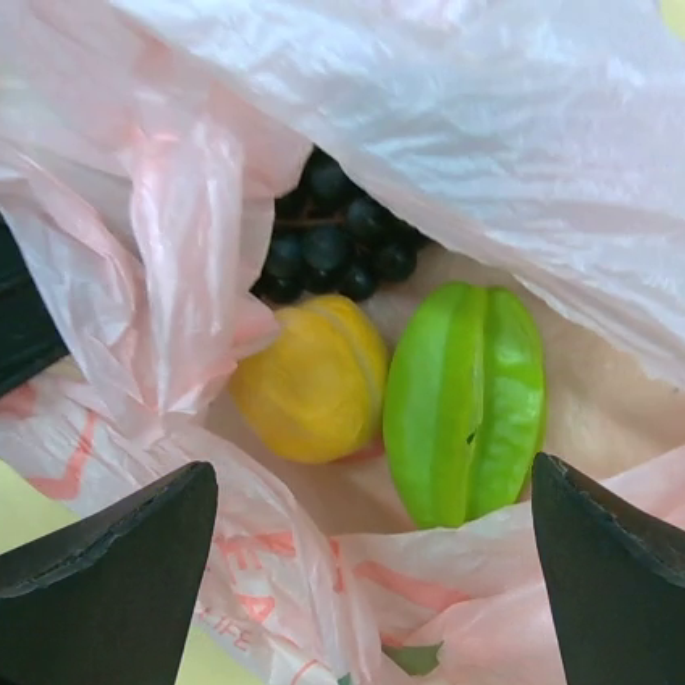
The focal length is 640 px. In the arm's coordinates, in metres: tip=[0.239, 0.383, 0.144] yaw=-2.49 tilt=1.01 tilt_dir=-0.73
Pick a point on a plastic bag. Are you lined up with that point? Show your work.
Plastic bag: at (170, 165)
Going straight down, the gripper lands at: (428, 473)
Error right in the picture ≈ -0.041 m
Error up in the picture ≈ 0.074 m
Picture right, in the arm's axes = (cos(yaw), sin(yaw)) = (cos(-2.49), sin(-2.49)) = (-0.795, -0.606)
Picture up, in the arm's axes = (-sin(yaw), cos(yaw)) = (0.606, -0.795)
Move = error right × picture right + error up × picture up = -0.041 × (-0.795, -0.606) + 0.074 × (0.606, -0.795) = (0.077, -0.034) m
Goal = tip + move = (0.239, 0.383) + (0.077, -0.034) = (0.316, 0.349) m
Distance to move = √(0.077² + (-0.034)²) = 0.084 m
Lined up (within 0.02 m)? 0.084 ≥ 0.02, so no
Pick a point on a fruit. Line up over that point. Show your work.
Fruit: at (464, 403)
Going straight down, the gripper lands at: (428, 473)
Error right in the picture ≈ 0.013 m
Error up in the picture ≈ 0.022 m
Picture right, in the arm's axes = (cos(yaw), sin(yaw)) = (cos(-2.49), sin(-2.49)) = (-0.795, -0.606)
Picture up, in the arm's axes = (-sin(yaw), cos(yaw)) = (0.606, -0.795)
Move = error right × picture right + error up × picture up = 0.013 × (-0.795, -0.606) + 0.022 × (0.606, -0.795) = (0.003, -0.025) m
Goal = tip + move = (0.239, 0.383) + (0.003, -0.025) = (0.242, 0.358) m
Distance to move = √(0.003² + (-0.025)²) = 0.025 m
Lined up to begin with (within 0.02 m)? 0.025 ≥ 0.02, so no
